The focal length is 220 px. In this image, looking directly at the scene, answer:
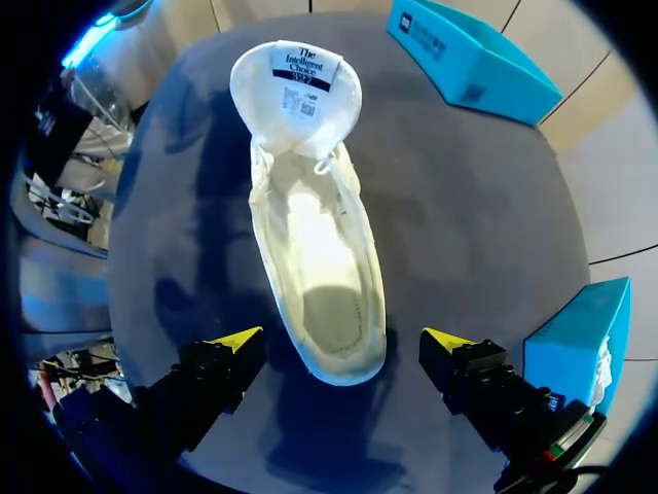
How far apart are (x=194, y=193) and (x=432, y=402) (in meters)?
0.402

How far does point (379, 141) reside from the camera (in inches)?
10.14

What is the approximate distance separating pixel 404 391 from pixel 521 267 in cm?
24.0

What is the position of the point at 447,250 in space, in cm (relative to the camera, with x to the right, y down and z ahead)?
(12.3, -0.3, 23.6)

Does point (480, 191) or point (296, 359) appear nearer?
point (296, 359)

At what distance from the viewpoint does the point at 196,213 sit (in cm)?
22.6

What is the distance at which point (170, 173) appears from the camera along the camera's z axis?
23.4 centimetres

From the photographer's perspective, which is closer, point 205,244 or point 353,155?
point 205,244

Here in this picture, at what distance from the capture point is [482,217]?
9.75 inches

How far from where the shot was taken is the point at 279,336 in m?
0.208

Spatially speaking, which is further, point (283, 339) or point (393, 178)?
point (393, 178)

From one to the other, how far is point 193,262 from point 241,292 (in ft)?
0.248

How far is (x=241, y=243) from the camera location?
0.223m

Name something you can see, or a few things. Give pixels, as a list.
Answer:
- shoe [314, 237]

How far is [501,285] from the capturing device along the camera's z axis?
23.3 centimetres

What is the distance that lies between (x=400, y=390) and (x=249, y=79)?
0.302 metres

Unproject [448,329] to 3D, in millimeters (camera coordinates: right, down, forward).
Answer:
(122, 89, 219)

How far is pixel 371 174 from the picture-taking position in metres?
0.247
